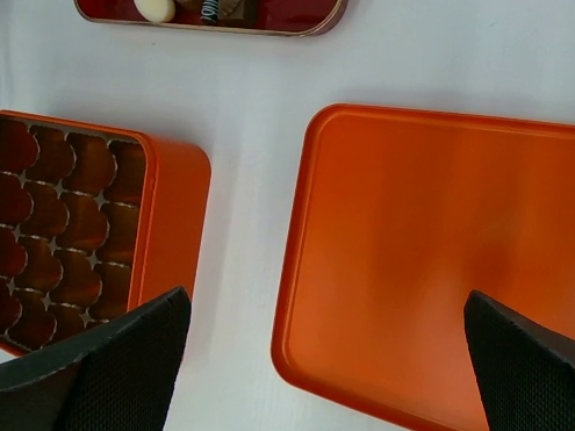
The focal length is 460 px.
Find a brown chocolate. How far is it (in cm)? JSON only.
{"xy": [237, 5], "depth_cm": 30.0}
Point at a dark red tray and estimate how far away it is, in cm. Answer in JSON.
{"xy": [302, 1], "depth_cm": 29.6}
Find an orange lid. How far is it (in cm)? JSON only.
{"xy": [423, 208], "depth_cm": 27.2}
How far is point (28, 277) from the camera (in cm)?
35.6
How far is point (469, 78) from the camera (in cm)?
25.9
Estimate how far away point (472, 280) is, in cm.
26.2
